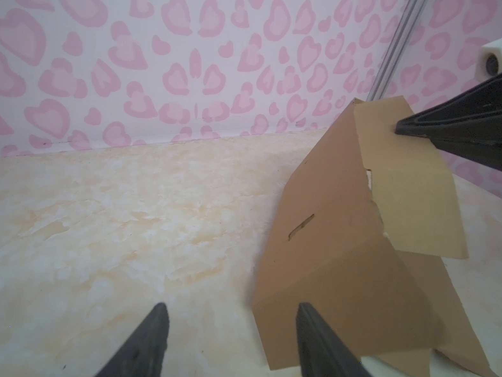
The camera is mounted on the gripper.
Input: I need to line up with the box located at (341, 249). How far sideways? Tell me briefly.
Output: Best guess: 7.0 cm right.
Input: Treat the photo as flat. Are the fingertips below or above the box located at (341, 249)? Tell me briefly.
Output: The fingertips appear below the box located at (341, 249) in the photo.
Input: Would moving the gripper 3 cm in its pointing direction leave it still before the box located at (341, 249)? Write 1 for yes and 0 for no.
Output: 1
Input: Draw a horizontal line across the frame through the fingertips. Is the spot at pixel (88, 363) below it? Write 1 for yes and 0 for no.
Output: 1.
